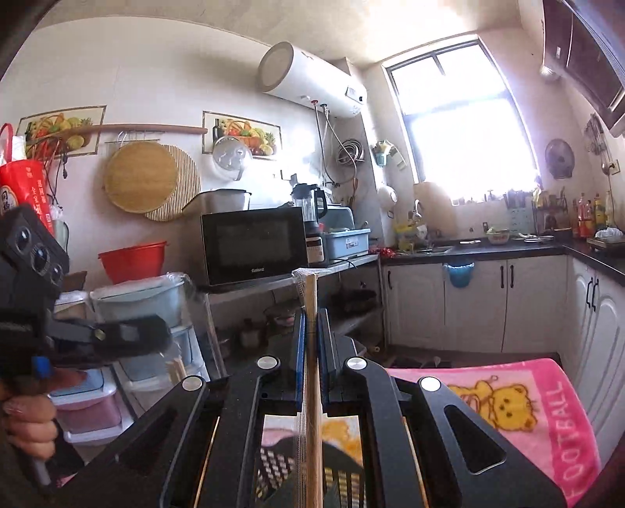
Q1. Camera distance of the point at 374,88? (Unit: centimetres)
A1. approximately 193.2 cm

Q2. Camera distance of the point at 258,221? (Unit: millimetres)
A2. approximately 869 mm

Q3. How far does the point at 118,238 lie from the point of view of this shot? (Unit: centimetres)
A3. approximately 80.5 cm

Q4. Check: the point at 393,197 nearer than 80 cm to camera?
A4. no

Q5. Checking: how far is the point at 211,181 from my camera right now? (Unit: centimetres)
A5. approximately 116.4 cm

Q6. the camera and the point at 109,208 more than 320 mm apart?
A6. yes

